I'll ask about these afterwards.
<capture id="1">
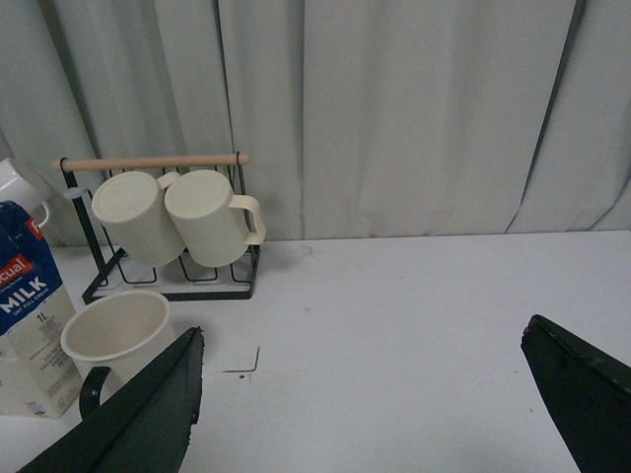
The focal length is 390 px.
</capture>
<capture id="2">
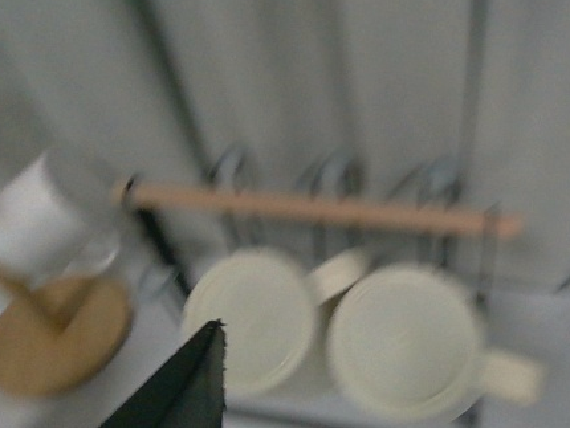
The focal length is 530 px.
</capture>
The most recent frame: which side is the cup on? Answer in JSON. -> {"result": "right"}
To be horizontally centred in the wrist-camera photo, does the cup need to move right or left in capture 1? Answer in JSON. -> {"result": "right"}
